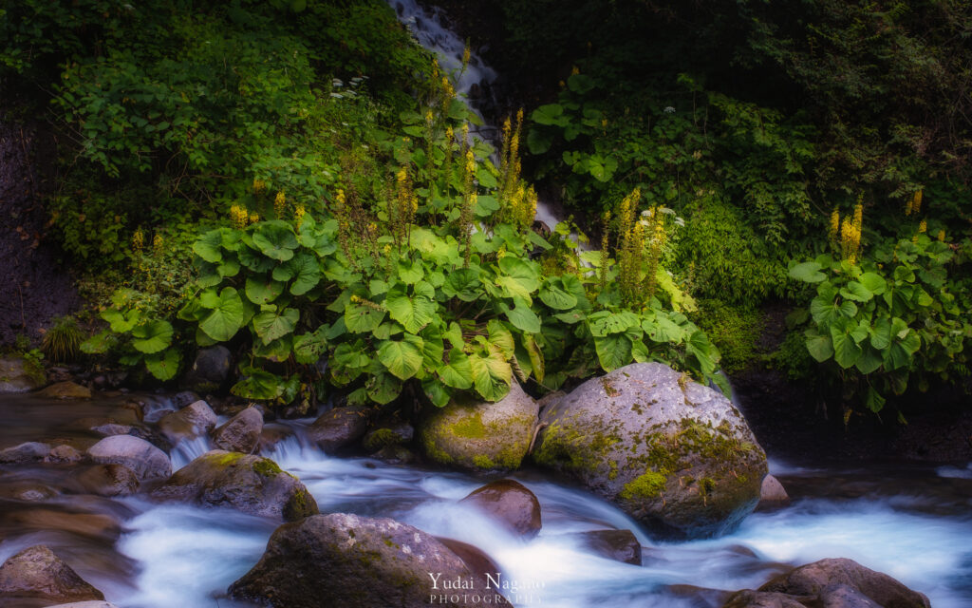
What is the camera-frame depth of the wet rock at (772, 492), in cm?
594.1
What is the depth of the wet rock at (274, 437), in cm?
571.9
